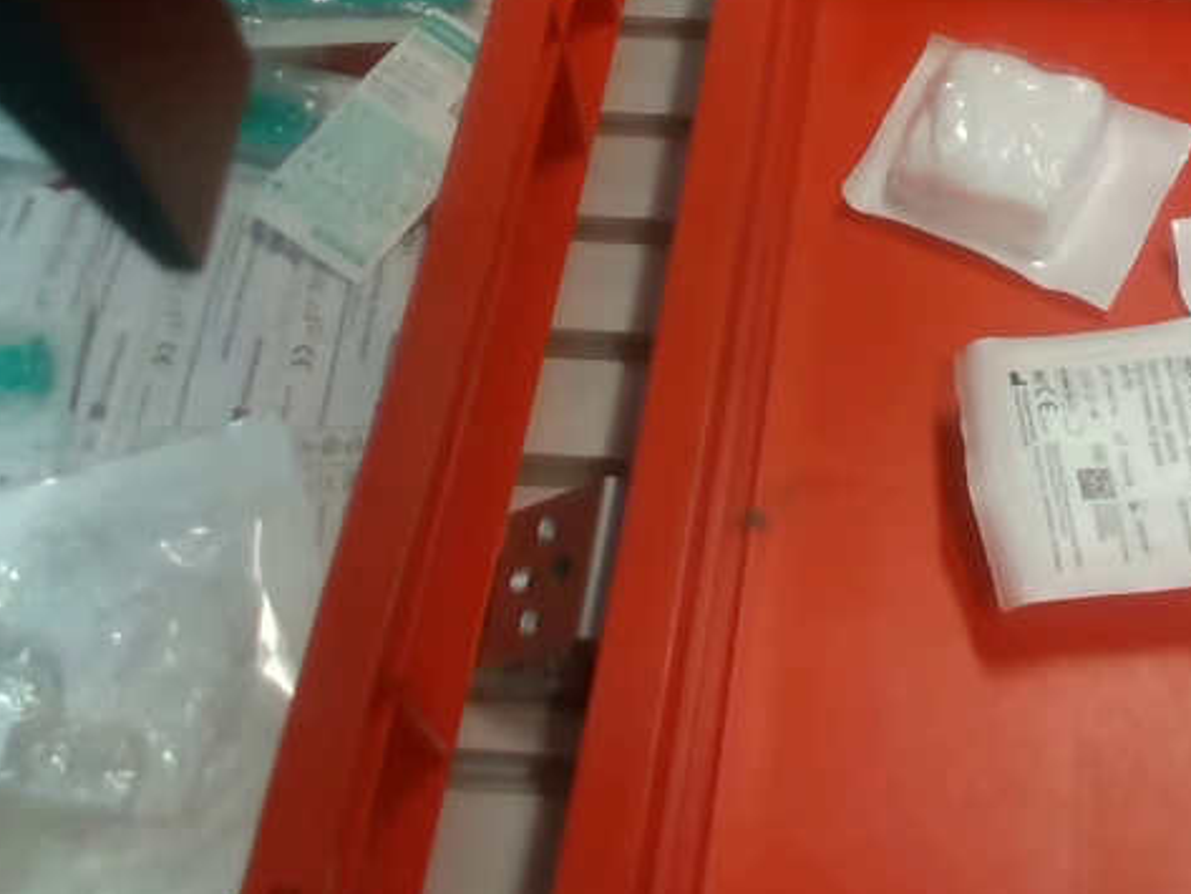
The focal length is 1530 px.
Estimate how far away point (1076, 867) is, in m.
0.357
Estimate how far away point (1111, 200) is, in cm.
44.9
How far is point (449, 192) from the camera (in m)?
0.370
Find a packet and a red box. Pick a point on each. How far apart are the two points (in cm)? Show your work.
Packet: pixel (1013, 159), depth ≈ 42.9 cm
Red box: pixel (827, 731), depth ≈ 37.4 cm
Gap in the image plane ≈ 15.3 cm
Depth gap = 42.9 - 37.4 = 5.5 cm
Straight-line distance = sqrt(gap in the image plane^2 + depth gap^2) = sqrt(15.3^2 + 5.5^2) = 16.3 cm
